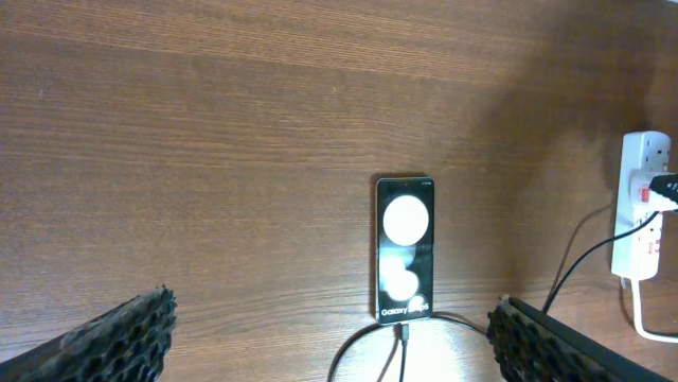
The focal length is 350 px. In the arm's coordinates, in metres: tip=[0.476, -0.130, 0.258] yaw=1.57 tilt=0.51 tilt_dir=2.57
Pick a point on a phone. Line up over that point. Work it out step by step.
Phone: pixel (404, 218)
Going straight down, the gripper lands at: (261, 216)
Error right in the picture ≈ 0.154 m
Error up in the picture ≈ -0.004 m
Picture right, in the arm's axes = (cos(yaw), sin(yaw)) = (cos(1.57), sin(1.57)) = (0.001, 1.000)
Picture up, in the arm's axes = (-sin(yaw), cos(yaw)) = (-1.000, 0.001)
Move = error right * picture right + error up * picture up = 0.154 * (0.001, 1.000) + (-0.004) * (-1.000, 0.001) = (0.004, 0.154) m
New position = tip + move = (0.476, -0.130) + (0.004, 0.154) = (0.480, 0.024) m
Length of the move = sqrt(0.004^2 + 0.154^2) = 0.154 m
Lined up before moving (within 0.02 m)? 0.154 >= 0.02, so no
